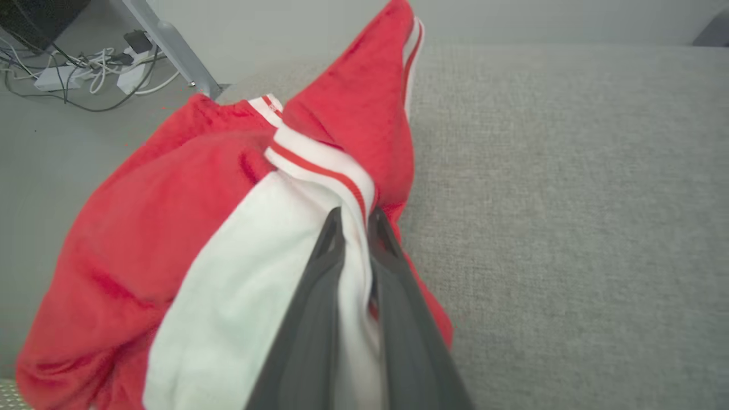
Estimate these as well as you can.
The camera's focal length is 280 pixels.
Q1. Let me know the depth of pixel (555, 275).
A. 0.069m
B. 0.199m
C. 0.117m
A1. C. 0.117m

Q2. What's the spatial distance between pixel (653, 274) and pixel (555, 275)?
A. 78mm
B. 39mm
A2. B. 39mm

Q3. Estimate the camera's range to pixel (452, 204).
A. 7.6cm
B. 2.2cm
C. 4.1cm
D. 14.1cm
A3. D. 14.1cm

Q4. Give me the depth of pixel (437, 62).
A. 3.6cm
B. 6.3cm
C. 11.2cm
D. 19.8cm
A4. D. 19.8cm

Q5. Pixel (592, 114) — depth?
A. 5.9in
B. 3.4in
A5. A. 5.9in

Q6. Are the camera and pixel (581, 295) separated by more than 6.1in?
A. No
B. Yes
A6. A. No

